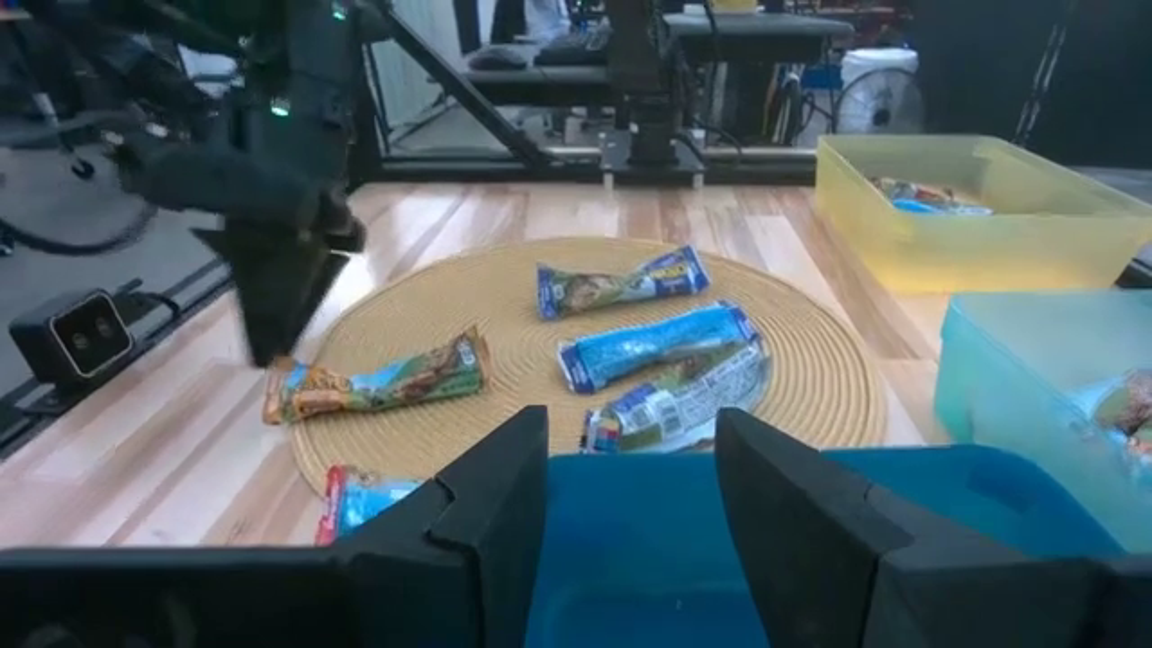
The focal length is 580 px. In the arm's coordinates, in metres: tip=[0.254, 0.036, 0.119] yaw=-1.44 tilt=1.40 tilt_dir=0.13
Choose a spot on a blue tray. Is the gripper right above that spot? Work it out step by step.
Blue tray: at (641, 585)
Going straight down, the gripper lands: below the image
Offset right in the image ≈ 0.018 m
Offset up in the image ≈ 0.064 m
Image right, in the arm's axes = (cos(yaw), sin(yaw)) = (cos(-1.44), sin(-1.44)) = (0.130, -0.991)
Image up, in the arm's axes = (-sin(yaw), cos(yaw)) = (0.991, 0.130)
Move = offset right × image right + offset up × image up = 0.018 × (0.130, -0.991) + 0.064 × (0.991, 0.130) = (0.066, -0.010) m
Target = tip + move = (0.254, 0.036) + (0.066, -0.010) = (0.320, 0.026) m
Distance to move = √(0.066² + (-0.010)²) = 0.067 m
Lined up (within 0.02 m)? 0.067 ≥ 0.02, so no
